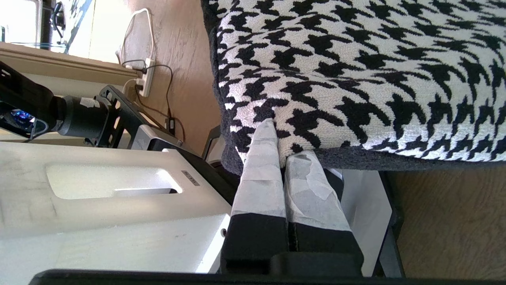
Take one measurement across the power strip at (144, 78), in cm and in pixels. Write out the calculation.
Physical size ~ 22.5 cm
Endpoints: (141, 95), (150, 58)
Size in pixels = sqrt((150 - 141)**2 + (95 - 58)**2) = 38 px
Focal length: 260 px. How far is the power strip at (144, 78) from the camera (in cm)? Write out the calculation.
Distance from the camera = focal length * physical size / size in pixels = 260 * 22.5 / 38 = 153.9 cm
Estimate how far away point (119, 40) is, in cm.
170.1
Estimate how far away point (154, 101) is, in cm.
147.2
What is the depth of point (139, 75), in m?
1.509
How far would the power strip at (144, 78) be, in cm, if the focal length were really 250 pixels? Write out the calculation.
Distance from the camera = focal length * physical size / size in pixels = 250 * 22.5 / 38 = 148.0 cm
